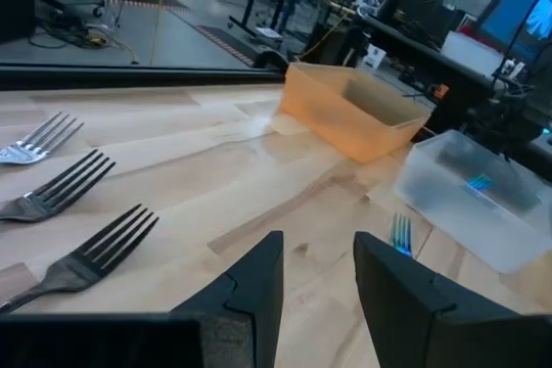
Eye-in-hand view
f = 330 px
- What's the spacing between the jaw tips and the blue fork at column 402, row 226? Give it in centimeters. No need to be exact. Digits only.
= 29
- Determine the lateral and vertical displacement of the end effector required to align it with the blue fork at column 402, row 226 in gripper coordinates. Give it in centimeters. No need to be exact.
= 12 to the right, 12 down
